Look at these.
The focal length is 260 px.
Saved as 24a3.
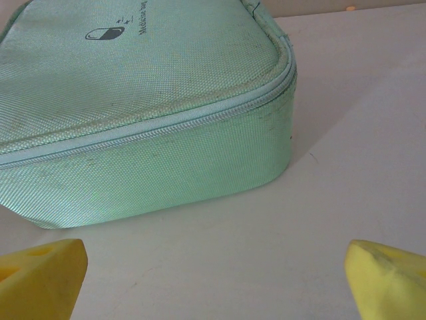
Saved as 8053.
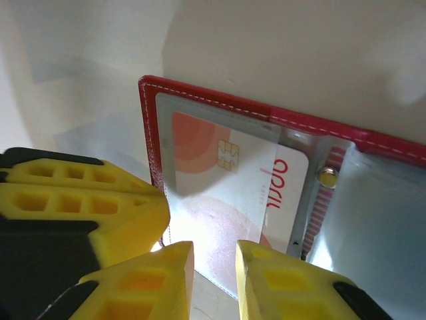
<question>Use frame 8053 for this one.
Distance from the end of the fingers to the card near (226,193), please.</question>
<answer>2.3 cm.</answer>
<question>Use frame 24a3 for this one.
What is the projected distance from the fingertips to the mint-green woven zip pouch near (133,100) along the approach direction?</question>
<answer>Around 6.8 cm to go.</answer>
